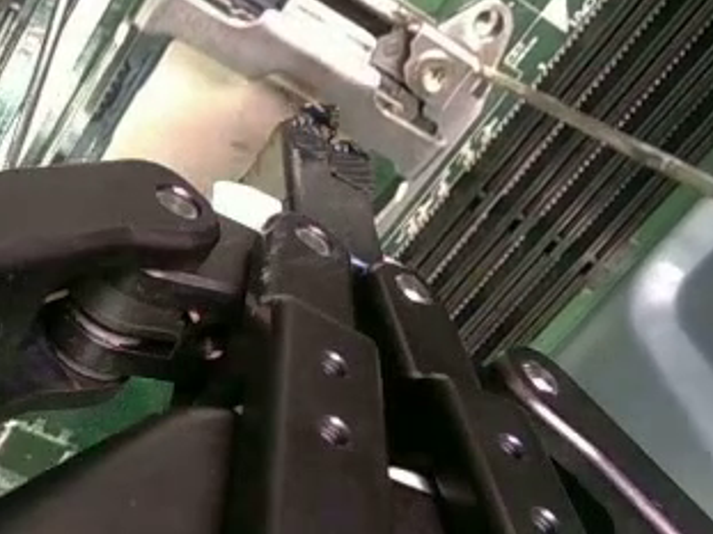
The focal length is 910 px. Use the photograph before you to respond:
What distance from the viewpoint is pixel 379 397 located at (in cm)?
9.5

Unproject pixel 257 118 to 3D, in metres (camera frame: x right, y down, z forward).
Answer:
(-0.018, -0.027, 0.164)

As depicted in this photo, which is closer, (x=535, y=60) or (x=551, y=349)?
(x=535, y=60)

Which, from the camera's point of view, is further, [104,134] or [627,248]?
[627,248]

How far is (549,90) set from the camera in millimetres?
175

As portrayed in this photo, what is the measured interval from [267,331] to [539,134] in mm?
99

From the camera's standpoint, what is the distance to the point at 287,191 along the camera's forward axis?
143mm

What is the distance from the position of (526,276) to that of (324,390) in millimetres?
117

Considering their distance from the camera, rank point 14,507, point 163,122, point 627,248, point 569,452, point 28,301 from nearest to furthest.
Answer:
1. point 14,507
2. point 28,301
3. point 569,452
4. point 163,122
5. point 627,248

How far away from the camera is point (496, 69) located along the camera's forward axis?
0.570ft

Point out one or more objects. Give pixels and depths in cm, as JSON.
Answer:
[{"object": "thin lever rod", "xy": [610, 134], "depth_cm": 13.5}]

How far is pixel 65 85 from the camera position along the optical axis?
0.161 metres

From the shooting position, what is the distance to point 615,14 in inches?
6.59

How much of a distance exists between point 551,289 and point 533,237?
14 mm

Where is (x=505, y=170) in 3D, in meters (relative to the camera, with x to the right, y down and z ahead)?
(0.029, -0.019, 0.184)

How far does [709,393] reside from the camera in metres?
0.180

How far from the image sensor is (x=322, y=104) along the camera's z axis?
0.157 m

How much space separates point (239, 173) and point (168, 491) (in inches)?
3.93
